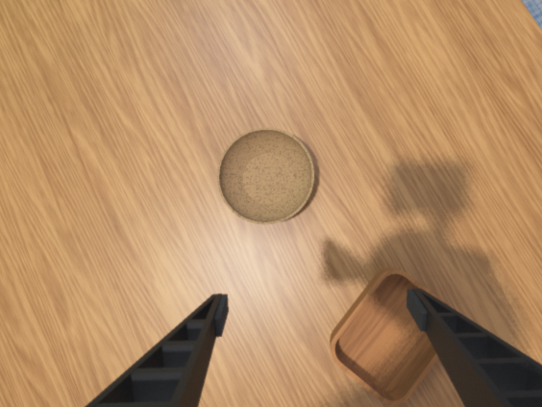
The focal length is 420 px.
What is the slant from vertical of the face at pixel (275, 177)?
~90°.
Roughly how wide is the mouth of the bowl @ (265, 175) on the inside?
~80 millimeters.
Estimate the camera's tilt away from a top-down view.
~8°.
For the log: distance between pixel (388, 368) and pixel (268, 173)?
~197 millimeters.
